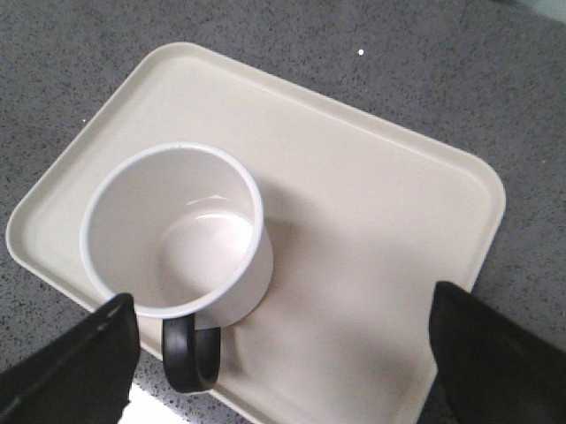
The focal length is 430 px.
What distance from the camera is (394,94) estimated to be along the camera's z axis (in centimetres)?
34.7

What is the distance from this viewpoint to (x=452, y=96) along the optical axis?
1.120 feet

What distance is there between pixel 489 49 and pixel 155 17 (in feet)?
0.970

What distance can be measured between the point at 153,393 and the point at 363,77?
0.279m

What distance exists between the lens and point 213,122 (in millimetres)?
351

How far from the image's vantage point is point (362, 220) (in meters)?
0.304

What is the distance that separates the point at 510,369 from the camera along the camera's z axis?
7.9cm

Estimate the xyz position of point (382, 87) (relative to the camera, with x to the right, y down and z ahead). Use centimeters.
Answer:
(8.2, -9.2, 35.2)

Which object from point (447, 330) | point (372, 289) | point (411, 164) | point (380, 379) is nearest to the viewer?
point (447, 330)

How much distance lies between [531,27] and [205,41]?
27.6 centimetres

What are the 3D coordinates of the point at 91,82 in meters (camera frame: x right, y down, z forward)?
(-0.165, -0.104, 0.383)

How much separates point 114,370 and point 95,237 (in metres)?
0.151

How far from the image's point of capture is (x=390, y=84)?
35.2cm

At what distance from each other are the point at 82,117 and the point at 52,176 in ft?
0.206

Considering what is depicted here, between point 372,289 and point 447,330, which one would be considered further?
point 372,289

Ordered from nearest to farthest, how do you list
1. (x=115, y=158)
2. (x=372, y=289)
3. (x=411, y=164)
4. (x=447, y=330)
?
(x=447, y=330), (x=372, y=289), (x=411, y=164), (x=115, y=158)

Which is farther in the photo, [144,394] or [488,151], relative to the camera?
[488,151]

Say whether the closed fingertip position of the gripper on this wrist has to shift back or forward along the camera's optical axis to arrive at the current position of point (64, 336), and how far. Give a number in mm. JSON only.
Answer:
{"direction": "back", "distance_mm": 26}

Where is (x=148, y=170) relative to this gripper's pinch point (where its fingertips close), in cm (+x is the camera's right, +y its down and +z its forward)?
(-7.7, -5.0, 12.9)

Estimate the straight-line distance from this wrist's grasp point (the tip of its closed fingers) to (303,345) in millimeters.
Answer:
169

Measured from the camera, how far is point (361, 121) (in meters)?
0.331

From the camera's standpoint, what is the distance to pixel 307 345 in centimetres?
27.4

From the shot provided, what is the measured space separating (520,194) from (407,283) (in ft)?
0.338

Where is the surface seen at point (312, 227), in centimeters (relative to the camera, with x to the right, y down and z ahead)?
(2.3, 1.8, 30.6)

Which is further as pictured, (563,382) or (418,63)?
(418,63)

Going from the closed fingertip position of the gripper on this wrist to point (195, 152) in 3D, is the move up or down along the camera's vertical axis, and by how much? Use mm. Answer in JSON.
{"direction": "up", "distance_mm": 59}

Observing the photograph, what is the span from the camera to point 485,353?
0.288ft
